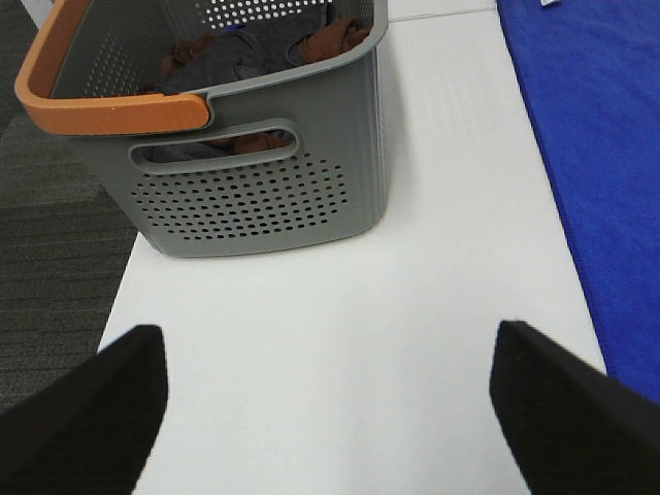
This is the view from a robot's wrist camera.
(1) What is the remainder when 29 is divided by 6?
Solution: Five
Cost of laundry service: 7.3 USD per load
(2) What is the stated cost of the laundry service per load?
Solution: The stated cost is 7.3 USD per load.
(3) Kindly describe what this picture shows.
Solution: The picture shows a grey perforated basket with an orange handle holding dark and brown cloths on a white table, with blue fabric to the right and two black gripper fingers in the foreground.
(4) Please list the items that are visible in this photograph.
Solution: Basket, dark cloths, white table, blue fabric, gripper fingers
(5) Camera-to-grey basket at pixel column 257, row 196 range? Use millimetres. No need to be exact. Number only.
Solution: 401
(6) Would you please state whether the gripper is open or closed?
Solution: Open
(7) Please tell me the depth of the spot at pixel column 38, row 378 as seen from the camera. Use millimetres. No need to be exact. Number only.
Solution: 1261
